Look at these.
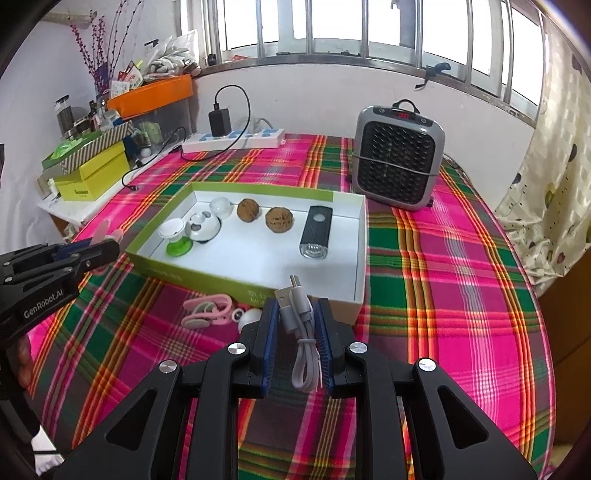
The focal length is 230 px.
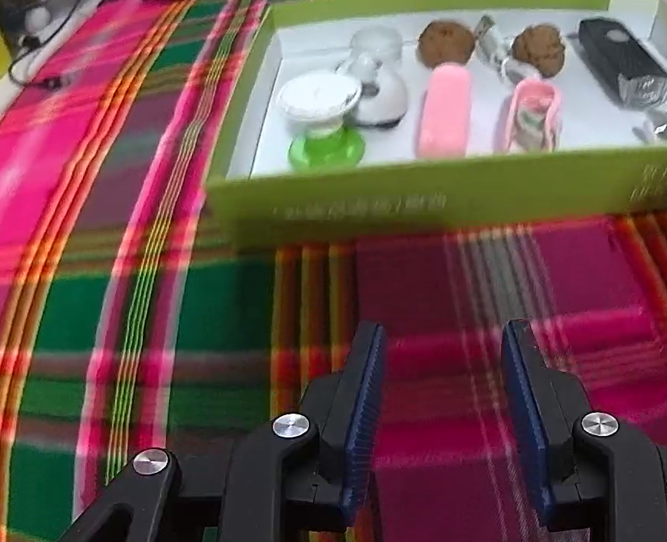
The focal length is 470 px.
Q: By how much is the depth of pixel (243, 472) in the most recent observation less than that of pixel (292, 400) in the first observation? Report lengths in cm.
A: 6.3 centimetres
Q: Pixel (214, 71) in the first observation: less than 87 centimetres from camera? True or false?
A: true
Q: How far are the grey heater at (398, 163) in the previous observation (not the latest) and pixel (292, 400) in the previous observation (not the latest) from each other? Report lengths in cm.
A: about 27.3 centimetres
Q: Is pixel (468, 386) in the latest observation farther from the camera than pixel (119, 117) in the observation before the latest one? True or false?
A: false
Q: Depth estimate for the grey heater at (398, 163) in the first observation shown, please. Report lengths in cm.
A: about 24.6 centimetres
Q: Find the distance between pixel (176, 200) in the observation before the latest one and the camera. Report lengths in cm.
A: about 26.9 centimetres
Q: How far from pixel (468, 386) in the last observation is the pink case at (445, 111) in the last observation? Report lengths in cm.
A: about 10.4 centimetres
